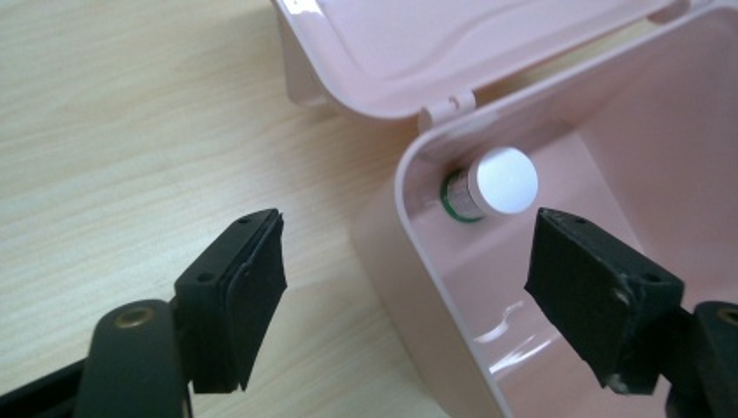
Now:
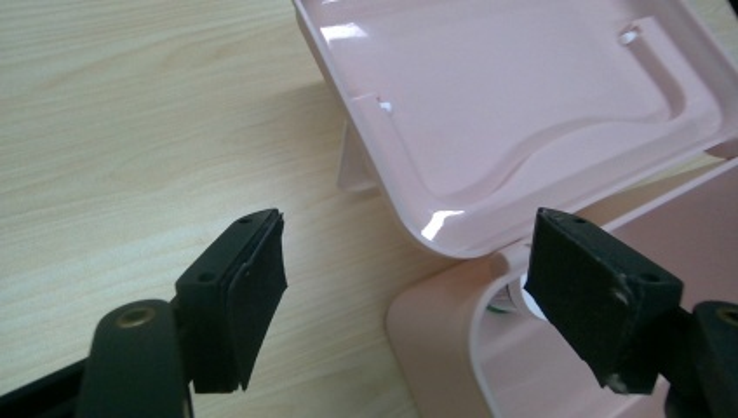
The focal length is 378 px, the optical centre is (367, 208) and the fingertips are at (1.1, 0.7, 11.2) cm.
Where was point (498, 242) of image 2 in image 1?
[428, 102]
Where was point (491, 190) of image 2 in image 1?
[425, 67]
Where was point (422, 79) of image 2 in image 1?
out of view
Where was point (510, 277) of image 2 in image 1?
[436, 132]
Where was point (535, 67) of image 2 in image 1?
out of view
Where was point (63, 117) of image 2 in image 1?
[10, 52]
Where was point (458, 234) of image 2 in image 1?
[391, 104]
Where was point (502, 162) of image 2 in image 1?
[439, 45]
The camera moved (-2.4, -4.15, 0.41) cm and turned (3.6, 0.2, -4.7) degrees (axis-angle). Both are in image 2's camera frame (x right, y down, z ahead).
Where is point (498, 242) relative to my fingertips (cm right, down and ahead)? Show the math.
Match in image 1: (428, 102)
Lens distortion: small
With the camera's turn undone = (428, 102) rotated by (-3.6, -0.2, 4.7) degrees = (433, 132)
Shift in y = 132 - 242 = -110 px
Pixels from centre = 132 - 208 = -76 px
Depth = (focal length * move down - pixels from centre * move ahead) / shift = (378 * (-4.15) - (-76) * 0.41) / (-110) = (-1568.7 - (-31.16)) / (-110) = -1537.54 / (-110) = 14.0 cm
Right of the camera = (x - centre x) * depth / focal length = (498 - 367) * 14.0 / 378 = 4.9 cm
Down from the camera = (y - centre y) * depth / focal length = (242 - 208) * 14.0 / 378 = 1.3 cm
Offset = (right, down, depth) - fingertips = (4.9, 1.3, 14.0) - (1.1, 0.7, 11.2) = (3.8, 0.6, 2.8) cm
Between the fingers? no
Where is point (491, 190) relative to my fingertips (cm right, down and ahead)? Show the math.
Match in image 1: (425, 67)
Lens distortion: small
With the camera's turn undone = (425, 67) rotated by (-3.6, -0.2, 4.7) degrees = (433, 99)
Shift in y = 99 - 190 = -91 px
Pixels from centre = 99 - 208 = -109 px
Depth = (focal length * move down - pixels from centre * move ahead) / shift = (378 * (-4.15) - (-109) * 0.41) / (-91) = (-1568.7 - (-44.69)) / (-91) = -1524.01 / (-91) = 16.7 cm
Right of the camera = (x - centre x) * depth / focal length = (491 - 367) * 16.7 / 378 = 5.5 cm
Down from the camera = (y - centre y) * depth / focal length = (190 - 208) * 16.7 / 378 = -0.8 cm
Offset = (right, down, depth) - fingertips = (5.5, -0.8, 16.7) - (1.1, 0.7, 11.2) = (4.4, -1.5, 5.5) cm
Between the fingers? no
